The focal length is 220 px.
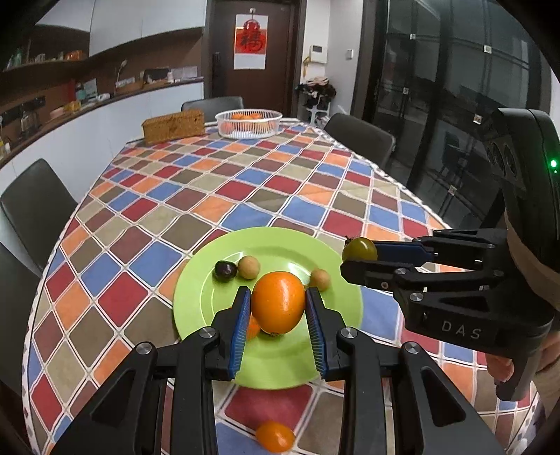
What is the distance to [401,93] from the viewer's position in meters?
1.164

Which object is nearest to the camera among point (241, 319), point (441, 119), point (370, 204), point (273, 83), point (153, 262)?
point (241, 319)

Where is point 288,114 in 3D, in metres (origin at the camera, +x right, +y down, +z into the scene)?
(0.121, -1.364, 2.103)

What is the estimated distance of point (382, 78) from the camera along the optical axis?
127.6 centimetres

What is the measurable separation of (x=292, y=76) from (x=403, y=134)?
1.312 m

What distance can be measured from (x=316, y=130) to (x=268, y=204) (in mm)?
621

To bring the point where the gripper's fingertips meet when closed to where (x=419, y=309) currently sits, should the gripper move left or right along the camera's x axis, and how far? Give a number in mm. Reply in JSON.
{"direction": "right", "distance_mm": 64}

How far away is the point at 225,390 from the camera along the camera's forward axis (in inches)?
6.65

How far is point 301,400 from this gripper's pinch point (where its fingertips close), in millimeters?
130

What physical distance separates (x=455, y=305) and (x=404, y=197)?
486mm

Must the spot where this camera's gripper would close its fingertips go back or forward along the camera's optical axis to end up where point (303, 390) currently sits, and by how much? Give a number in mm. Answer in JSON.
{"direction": "forward", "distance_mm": 43}

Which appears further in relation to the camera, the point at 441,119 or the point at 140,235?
the point at 441,119

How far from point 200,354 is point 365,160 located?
69.3 cm

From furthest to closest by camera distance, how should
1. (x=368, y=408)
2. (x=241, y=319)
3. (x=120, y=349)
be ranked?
(x=120, y=349), (x=241, y=319), (x=368, y=408)

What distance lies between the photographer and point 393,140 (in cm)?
55.9

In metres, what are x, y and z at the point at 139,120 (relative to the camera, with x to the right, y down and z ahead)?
(-1.148, -0.979, 1.325)

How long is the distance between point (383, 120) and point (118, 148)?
2.299m

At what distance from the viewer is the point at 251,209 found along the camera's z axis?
38.6cm

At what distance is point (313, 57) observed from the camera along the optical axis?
161.7 cm

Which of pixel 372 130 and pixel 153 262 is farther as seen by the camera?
pixel 372 130

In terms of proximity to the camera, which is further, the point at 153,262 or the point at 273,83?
the point at 273,83

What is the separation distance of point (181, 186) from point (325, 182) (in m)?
0.332

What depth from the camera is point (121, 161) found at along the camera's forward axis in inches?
22.82

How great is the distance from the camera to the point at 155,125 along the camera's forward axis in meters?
0.648

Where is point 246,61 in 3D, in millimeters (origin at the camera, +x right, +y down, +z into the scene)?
(-313, -1799, 1638)

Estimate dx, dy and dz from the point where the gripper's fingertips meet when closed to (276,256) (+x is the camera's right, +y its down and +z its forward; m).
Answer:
(-0.002, -0.009, 0.166)

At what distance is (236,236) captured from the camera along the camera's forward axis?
304 millimetres
